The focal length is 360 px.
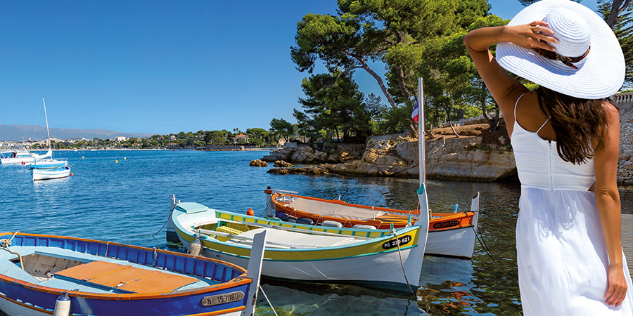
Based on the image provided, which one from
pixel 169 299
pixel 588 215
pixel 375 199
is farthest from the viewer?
pixel 375 199

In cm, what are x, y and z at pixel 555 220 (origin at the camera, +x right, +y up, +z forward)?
(124, -33, 184)

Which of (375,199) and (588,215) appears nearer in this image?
(588,215)

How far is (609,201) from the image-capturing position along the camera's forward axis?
5.59 feet

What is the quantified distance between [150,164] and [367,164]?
50.8m

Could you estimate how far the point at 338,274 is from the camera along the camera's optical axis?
8.71 meters

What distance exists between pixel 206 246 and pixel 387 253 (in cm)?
488

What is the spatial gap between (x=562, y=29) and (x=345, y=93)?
4925cm

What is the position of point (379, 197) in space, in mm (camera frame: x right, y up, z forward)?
(4097, -2586, 23125)

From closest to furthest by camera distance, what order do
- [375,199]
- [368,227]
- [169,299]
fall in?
1. [169,299]
2. [368,227]
3. [375,199]

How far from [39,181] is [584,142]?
1829 inches

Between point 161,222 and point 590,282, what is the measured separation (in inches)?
720

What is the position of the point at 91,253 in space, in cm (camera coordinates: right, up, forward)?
(-542, -232, 857)

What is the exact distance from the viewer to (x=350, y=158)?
48.3m

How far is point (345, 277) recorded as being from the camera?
874 centimetres

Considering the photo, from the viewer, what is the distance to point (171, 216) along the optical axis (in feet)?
39.0

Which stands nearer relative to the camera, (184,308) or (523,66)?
(523,66)

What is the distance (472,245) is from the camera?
1080cm

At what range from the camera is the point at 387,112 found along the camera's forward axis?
4053 cm

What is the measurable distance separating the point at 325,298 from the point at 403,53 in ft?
95.2

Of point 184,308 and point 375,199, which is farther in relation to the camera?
point 375,199

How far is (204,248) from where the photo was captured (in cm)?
972

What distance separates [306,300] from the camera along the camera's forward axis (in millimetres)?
8258
